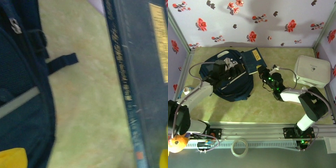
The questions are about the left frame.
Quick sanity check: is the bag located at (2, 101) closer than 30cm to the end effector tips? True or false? True
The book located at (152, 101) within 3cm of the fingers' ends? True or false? False
